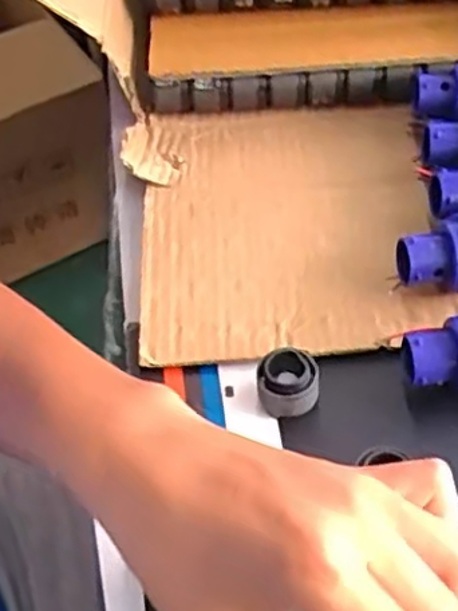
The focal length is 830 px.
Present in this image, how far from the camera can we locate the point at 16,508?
0.555m

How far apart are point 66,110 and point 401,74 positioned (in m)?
0.922

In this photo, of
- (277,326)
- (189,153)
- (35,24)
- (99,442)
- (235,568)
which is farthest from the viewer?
(35,24)

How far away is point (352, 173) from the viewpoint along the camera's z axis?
49.9 centimetres

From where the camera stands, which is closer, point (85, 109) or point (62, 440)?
point (62, 440)

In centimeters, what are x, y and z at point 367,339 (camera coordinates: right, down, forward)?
(7.0, 1.7, 41.4)

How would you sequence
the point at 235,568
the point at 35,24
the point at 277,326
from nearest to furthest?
the point at 235,568 → the point at 277,326 → the point at 35,24

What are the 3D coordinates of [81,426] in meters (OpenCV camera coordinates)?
(-0.054, 0.044, 0.303)

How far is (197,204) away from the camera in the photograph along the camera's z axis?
0.485m

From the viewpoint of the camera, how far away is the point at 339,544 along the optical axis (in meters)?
0.251

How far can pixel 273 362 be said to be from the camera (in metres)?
0.390

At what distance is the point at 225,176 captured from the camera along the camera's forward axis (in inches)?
19.73

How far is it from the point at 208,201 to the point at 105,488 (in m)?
0.230

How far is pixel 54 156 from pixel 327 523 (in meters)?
1.202

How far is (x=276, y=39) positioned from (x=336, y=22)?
4.1cm

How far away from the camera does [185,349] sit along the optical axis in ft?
1.383

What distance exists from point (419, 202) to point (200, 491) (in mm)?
264

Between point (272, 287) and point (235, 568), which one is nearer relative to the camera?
point (235, 568)

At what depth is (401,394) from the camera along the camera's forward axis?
40.4 centimetres

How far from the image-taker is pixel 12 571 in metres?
0.542

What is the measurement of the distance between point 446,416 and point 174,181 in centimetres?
21.5

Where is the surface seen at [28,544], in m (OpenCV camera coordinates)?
(-0.133, 0.159, 0.547)

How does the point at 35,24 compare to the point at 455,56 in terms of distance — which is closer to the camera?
the point at 455,56
